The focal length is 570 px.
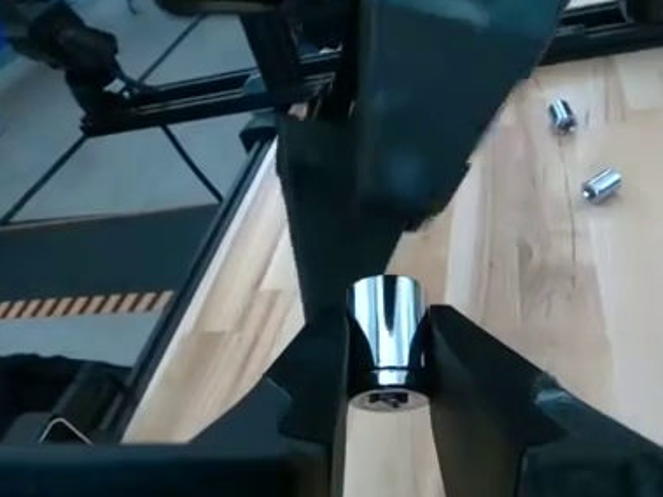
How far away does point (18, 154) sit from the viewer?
2.82m

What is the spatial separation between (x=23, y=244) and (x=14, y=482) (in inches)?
93.52

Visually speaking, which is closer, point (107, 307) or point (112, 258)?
point (107, 307)

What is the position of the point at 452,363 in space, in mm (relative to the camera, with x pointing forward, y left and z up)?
(82, -18, -17)

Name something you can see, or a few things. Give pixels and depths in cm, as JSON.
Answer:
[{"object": "small silver socket", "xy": [383, 331], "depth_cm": 9.6}]

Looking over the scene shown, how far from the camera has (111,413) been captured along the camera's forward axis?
1.138 ft

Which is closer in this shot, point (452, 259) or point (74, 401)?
point (74, 401)

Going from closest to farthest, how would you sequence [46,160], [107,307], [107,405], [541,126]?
[107,405] < [541,126] < [107,307] < [46,160]

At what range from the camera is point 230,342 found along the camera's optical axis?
0.37 m

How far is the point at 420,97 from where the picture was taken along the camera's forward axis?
9.0 cm

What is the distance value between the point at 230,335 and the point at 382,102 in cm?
30.5

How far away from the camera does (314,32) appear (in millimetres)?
164

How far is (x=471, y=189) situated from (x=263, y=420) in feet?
1.22

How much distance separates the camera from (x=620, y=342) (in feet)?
0.95

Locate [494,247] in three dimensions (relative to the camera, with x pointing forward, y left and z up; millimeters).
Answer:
(365, -105, 1)

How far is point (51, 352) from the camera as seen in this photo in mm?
1610

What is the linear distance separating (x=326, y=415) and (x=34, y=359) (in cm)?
78.1

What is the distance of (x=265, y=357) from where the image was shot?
35.2cm
